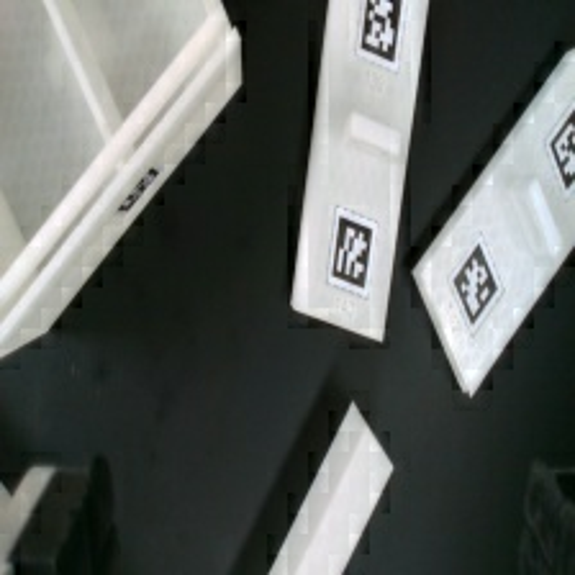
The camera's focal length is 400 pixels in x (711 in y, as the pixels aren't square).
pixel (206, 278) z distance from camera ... 9.3 inches
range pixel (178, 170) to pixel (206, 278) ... 1.5 inches
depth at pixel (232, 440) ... 9.6 inches
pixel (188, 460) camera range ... 9.5 inches
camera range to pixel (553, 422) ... 10.5 inches
